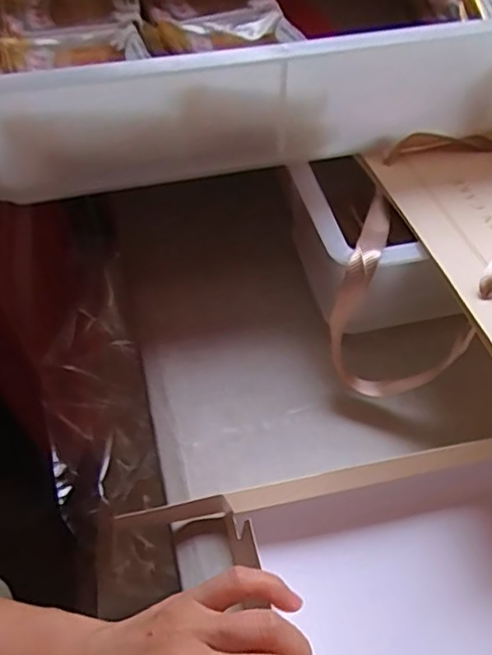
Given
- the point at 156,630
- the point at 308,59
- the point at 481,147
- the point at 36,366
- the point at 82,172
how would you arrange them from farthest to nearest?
the point at 36,366
the point at 481,147
the point at 82,172
the point at 308,59
the point at 156,630

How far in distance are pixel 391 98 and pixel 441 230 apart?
109 mm

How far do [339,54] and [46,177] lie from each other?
0.703 ft

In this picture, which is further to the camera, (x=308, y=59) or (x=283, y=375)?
(x=283, y=375)

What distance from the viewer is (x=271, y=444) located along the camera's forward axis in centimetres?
43.1

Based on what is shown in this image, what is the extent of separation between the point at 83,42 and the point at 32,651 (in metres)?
0.411

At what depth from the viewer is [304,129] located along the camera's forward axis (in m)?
0.458

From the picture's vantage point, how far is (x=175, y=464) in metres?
0.419

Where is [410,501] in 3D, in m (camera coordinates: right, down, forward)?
(0.111, 0.118, 0.383)

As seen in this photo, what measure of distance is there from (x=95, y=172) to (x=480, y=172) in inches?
11.67

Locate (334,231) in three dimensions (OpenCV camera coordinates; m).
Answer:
(0.065, -0.065, 0.429)

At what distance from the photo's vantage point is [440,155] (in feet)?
1.620

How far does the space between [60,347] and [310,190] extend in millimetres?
265

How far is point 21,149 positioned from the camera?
1.388ft

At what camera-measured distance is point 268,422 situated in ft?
1.453

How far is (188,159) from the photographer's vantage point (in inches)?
17.97

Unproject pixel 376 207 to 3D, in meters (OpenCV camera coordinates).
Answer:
(0.103, -0.089, 0.469)

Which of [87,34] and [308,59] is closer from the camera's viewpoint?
[308,59]

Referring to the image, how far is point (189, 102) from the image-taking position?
41.6 centimetres

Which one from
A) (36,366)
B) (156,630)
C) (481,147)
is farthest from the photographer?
(36,366)

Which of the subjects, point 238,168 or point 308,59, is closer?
point 308,59

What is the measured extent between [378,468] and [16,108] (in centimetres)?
31.0

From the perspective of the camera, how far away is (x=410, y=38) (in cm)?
41.9
